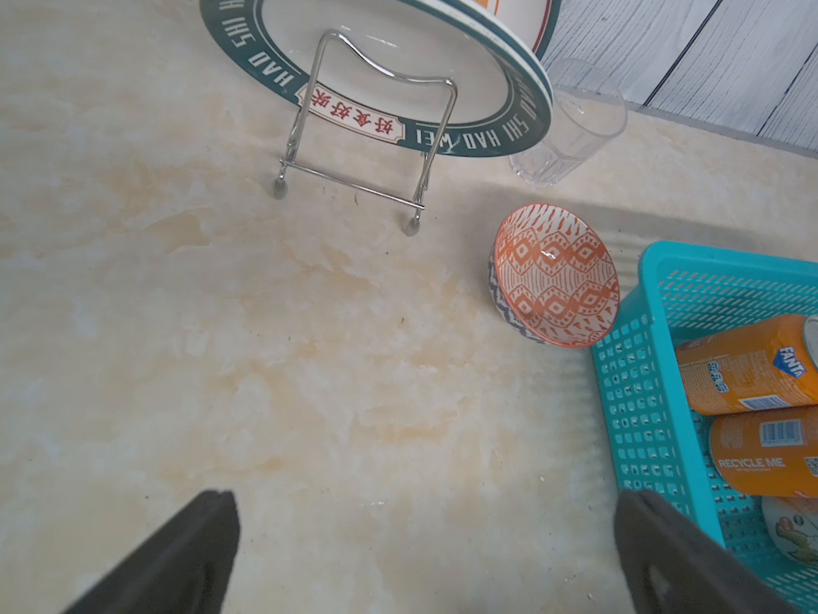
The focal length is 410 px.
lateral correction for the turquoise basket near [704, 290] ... Right.
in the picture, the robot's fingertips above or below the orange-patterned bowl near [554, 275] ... Below.
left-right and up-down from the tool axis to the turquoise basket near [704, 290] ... 9.8 inches right; 3.4 inches down.
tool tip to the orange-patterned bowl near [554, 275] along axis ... 10.6 inches.
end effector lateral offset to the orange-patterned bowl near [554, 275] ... 5.0 inches right.
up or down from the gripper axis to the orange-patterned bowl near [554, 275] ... Down.
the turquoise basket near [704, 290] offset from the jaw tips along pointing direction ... 9.6 inches.
